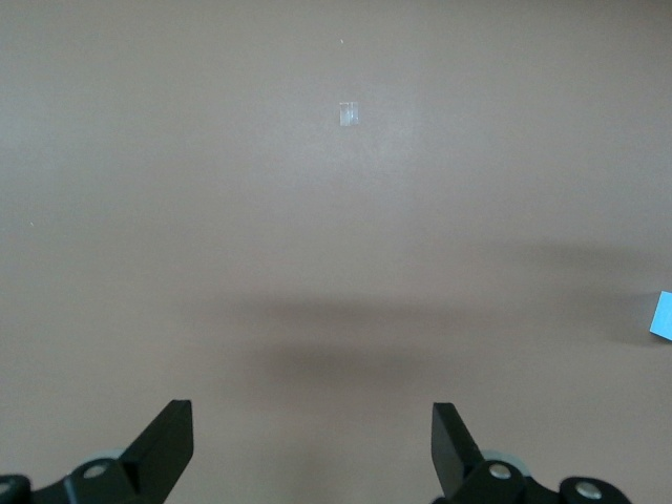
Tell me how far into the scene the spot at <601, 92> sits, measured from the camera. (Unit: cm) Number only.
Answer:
53
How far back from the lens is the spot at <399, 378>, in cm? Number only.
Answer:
59
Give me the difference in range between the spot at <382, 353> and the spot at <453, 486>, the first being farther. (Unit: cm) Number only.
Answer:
46
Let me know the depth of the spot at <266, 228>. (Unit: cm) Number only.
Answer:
57
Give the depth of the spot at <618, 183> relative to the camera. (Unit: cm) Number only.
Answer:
54
